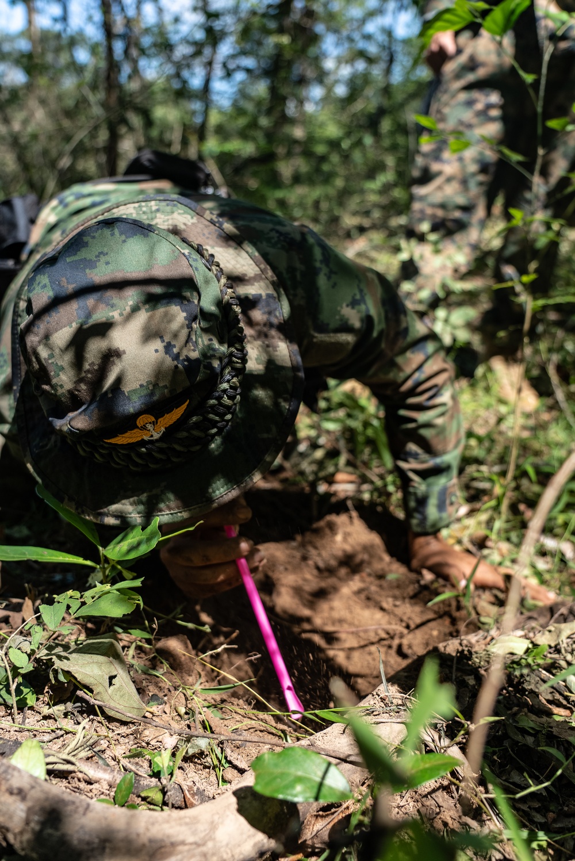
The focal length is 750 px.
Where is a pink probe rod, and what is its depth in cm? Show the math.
Location: (268, 635)
Edges: (227, 526), (298, 719)
Size in pixels = √((298 - 227)² + (719 - 526)²) = 206 px
Physical size ≈ 20.3 cm
Depth = focal length × physical size / size in pixels = 750 × 20.3 / 206 = 73.9 cm
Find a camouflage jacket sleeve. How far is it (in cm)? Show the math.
Location: (369, 352)
Edges: (237, 202), (457, 500)
Size in pixels = √((457 - 237)² + (500 - 202)²) = 370 px
Physical size ≈ 43.6 cm
Depth = focal length × physical size / size in pixels = 750 × 43.6 / 370 = 88.4 cm
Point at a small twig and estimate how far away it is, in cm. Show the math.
Location: (176, 730)
Edges: (76, 694), (284, 746)
Size in pixels = √((284 - 76)² + (746 - 694)²) = 214 px
Physical size ≈ 17.1 cm
Depth = focal length × physical size / size in pixels = 750 × 17.1 / 214 = 59.9 cm
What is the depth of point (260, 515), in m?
1.05
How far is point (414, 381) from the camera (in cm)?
91.4
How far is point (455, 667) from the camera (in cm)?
72.1
